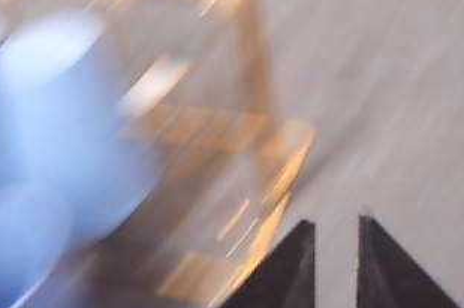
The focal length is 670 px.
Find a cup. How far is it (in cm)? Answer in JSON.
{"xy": [57, 78], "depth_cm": 37.2}
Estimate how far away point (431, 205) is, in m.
0.454
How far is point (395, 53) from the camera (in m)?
0.587
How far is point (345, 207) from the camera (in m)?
0.461
